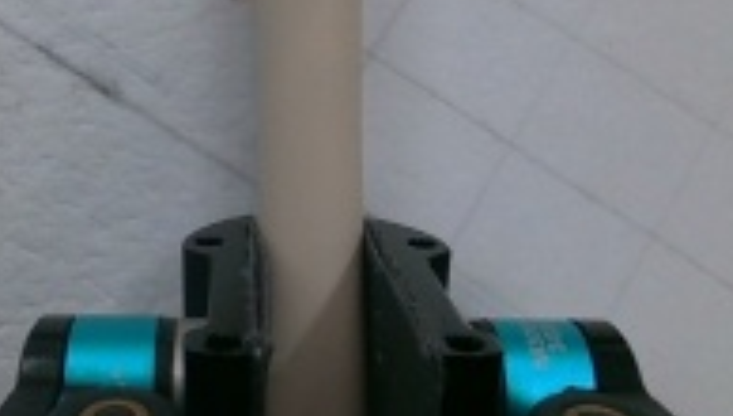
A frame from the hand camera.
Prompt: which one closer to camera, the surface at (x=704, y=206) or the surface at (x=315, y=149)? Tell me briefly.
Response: The surface at (x=315, y=149), it seems.

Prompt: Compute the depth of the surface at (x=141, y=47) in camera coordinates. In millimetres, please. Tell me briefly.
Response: The depth is 113 mm.

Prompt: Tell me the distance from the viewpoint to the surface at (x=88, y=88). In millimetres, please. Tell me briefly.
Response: The camera is 111 mm from the surface at (x=88, y=88).

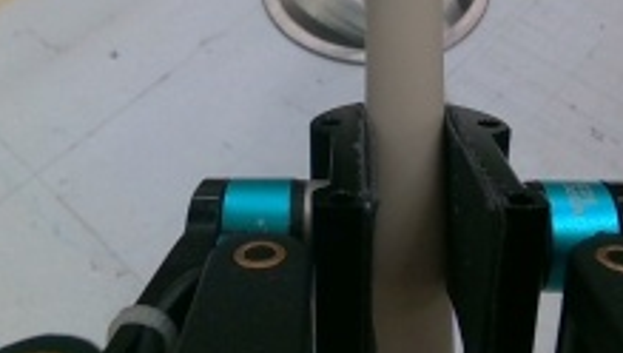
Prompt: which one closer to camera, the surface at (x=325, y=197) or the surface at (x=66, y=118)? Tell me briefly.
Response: The surface at (x=325, y=197), it seems.

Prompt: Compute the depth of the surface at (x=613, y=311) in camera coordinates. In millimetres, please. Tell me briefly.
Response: The depth is 61 mm.

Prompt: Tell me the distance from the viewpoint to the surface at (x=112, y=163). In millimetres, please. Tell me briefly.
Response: The camera is 332 mm from the surface at (x=112, y=163).

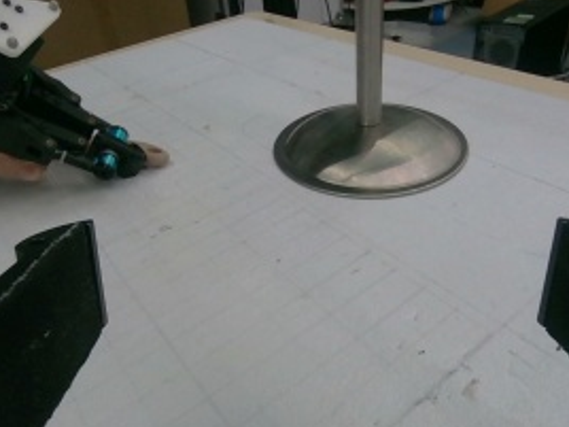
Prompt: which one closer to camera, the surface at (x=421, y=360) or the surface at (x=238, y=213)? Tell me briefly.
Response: The surface at (x=421, y=360), it seems.

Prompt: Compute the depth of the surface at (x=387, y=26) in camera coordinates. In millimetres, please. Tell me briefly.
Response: The depth is 2817 mm.

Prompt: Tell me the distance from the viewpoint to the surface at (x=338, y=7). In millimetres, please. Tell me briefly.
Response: The camera is 2087 mm from the surface at (x=338, y=7).

